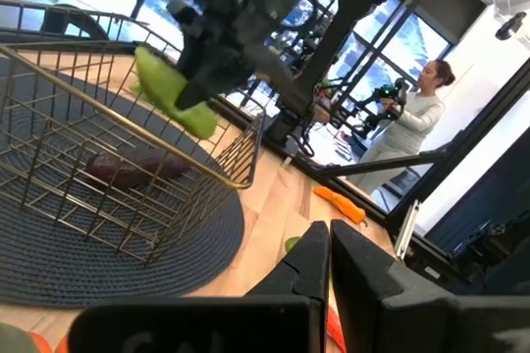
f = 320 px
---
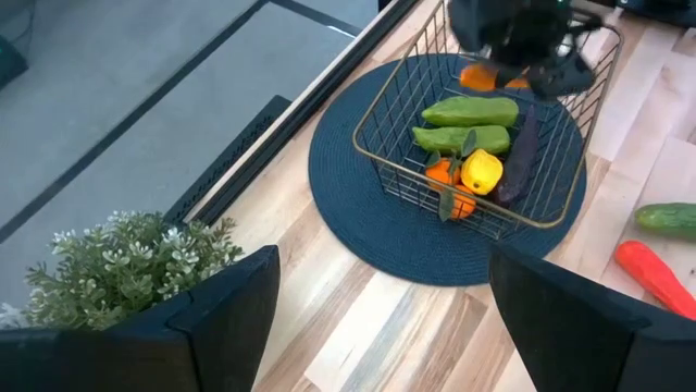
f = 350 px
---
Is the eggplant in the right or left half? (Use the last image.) Right
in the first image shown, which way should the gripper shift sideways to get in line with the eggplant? Left
